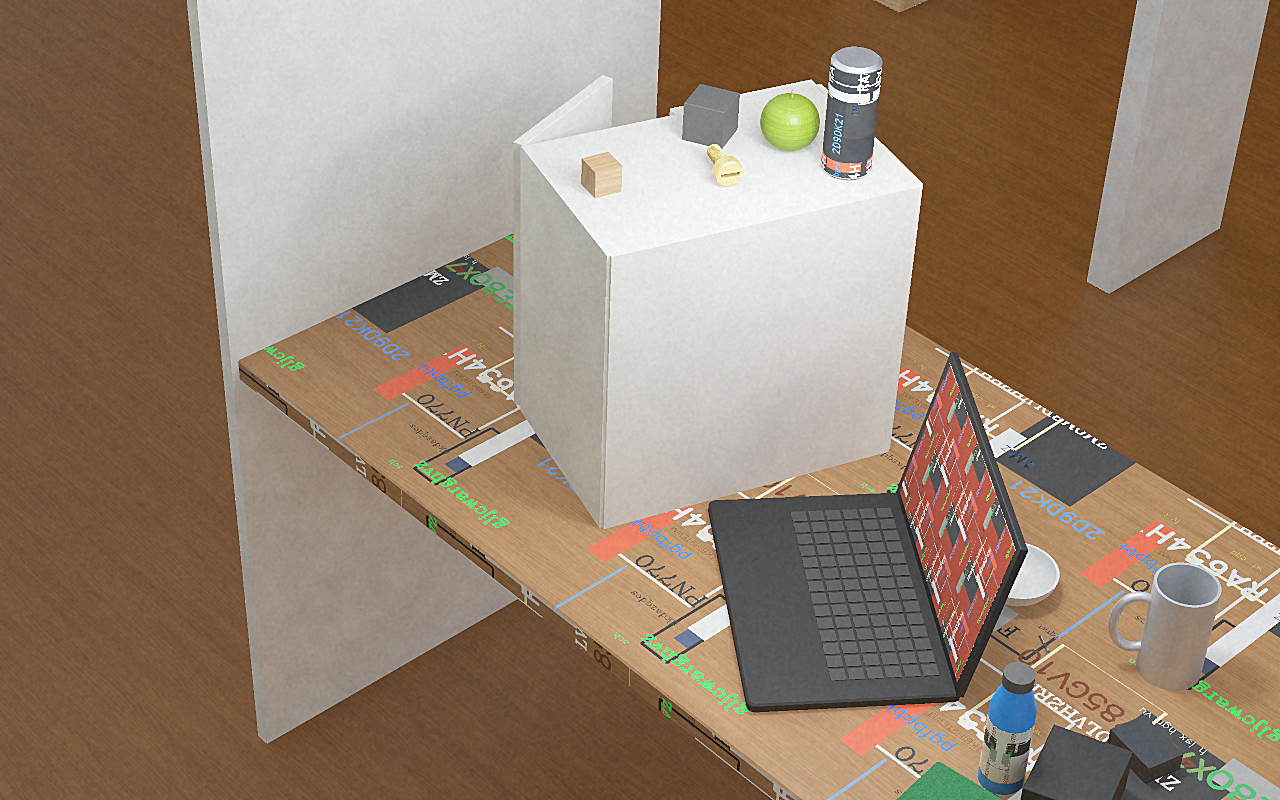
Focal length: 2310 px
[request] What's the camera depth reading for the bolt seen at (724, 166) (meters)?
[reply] ~2.39 m.
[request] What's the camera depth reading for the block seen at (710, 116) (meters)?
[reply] ~2.45 m.
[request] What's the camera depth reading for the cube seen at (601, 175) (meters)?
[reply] ~2.37 m.
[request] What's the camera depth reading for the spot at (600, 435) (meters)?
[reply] ~2.44 m.
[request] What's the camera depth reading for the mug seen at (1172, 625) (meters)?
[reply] ~2.29 m.
